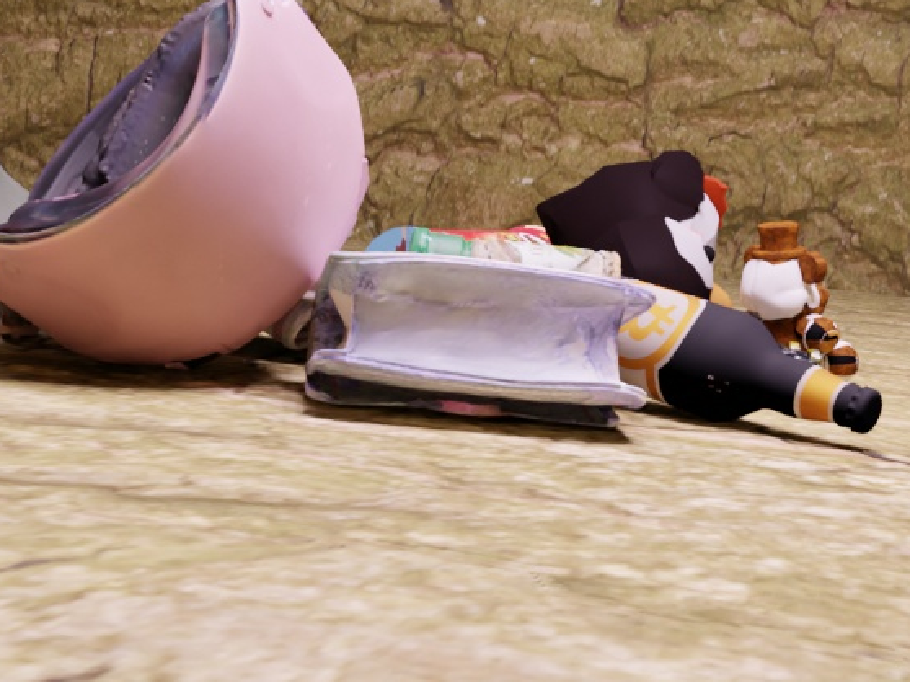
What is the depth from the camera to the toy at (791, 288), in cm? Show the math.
Edges: (784, 220), (835, 374)
True size across the line of sight ≈ 11.3 cm
Apparent size = √((835 − 784)² + (374 − 220)²) = 162 px
Focal length ≈ 1500 px
Depth = focal length × true size / apparent size = 1500 × 11.3 / 162 = 104.6 cm
